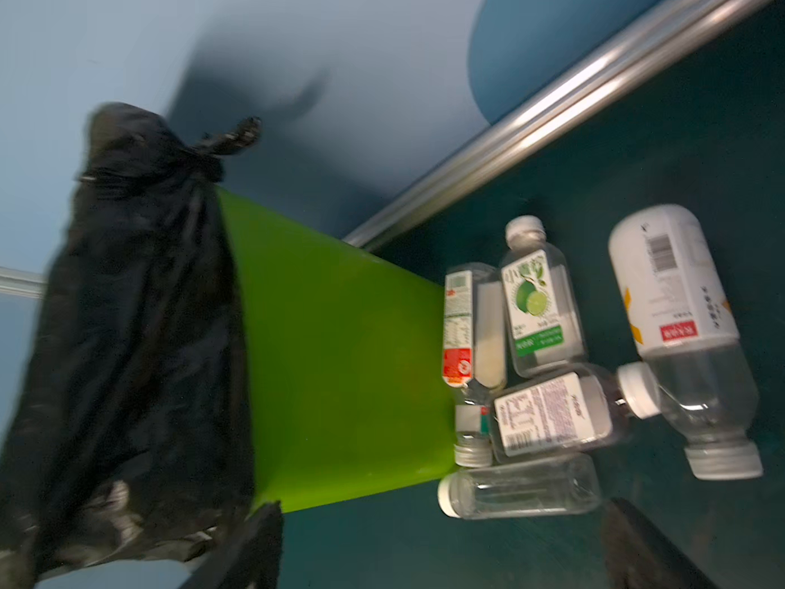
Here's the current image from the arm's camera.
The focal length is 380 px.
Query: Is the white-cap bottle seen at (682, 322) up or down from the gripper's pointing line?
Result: Down.
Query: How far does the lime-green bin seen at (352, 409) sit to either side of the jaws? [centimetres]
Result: 6.8 cm left.
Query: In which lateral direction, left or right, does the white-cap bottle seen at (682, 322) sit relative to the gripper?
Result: Right.
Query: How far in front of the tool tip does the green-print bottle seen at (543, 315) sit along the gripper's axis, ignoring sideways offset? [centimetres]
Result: About 26.3 cm.
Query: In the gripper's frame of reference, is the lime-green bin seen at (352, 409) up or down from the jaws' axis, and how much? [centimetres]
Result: 14.0 cm down.
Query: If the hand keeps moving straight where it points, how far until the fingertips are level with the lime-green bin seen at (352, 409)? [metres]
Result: About 0.200 m.
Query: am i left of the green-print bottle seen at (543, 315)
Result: Yep.
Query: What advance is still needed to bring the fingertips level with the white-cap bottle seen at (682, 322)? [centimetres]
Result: About 16.7 cm.
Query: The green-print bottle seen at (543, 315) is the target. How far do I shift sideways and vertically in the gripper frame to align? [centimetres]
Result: 11.2 cm right, then 8.6 cm down.
